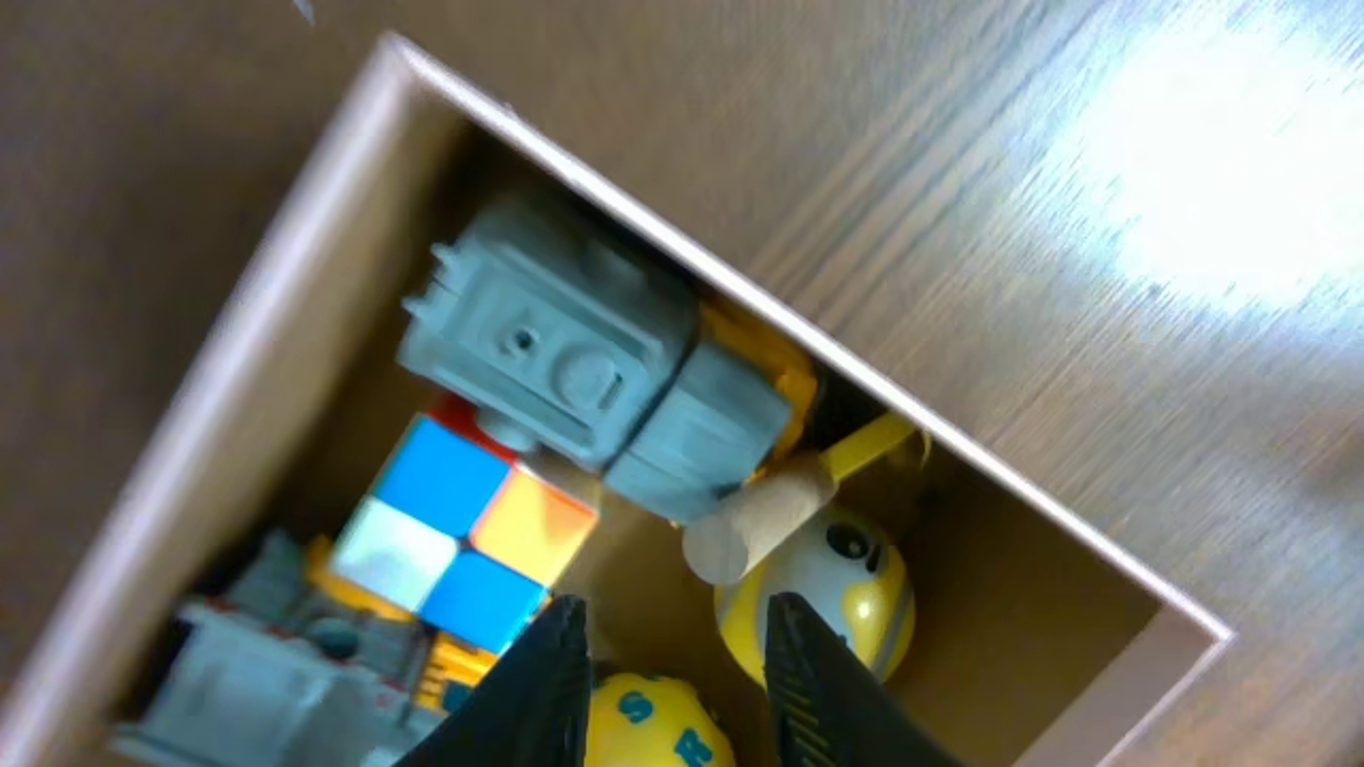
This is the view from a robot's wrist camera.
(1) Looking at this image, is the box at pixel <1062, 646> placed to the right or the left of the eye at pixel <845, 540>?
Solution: right
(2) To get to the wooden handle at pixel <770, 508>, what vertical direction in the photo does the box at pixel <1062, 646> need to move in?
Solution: up
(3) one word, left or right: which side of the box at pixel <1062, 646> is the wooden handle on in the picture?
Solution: left
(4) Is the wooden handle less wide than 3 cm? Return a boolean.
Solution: true
